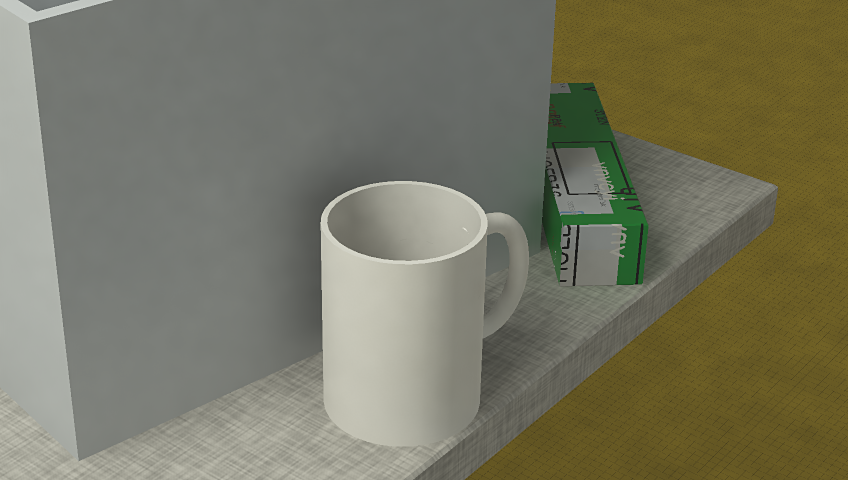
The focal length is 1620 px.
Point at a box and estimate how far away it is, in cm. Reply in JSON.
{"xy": [589, 195], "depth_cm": 90.3}
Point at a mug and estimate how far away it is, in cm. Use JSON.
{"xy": [409, 309], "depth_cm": 72.9}
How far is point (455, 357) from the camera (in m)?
0.753
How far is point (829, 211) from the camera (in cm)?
237.1
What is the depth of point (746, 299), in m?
2.160
